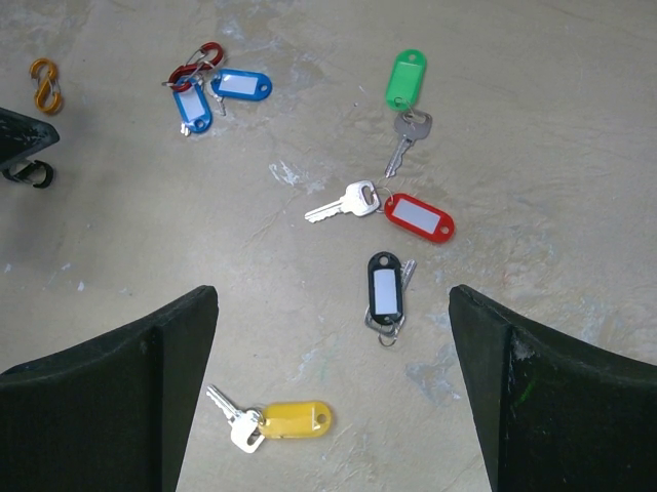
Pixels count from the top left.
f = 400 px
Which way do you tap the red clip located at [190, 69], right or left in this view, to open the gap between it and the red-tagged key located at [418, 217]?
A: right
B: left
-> B: left
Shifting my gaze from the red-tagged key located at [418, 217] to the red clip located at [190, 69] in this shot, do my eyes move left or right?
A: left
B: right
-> A: left
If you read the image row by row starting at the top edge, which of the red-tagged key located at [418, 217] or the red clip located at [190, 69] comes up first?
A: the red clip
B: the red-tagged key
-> A: the red clip
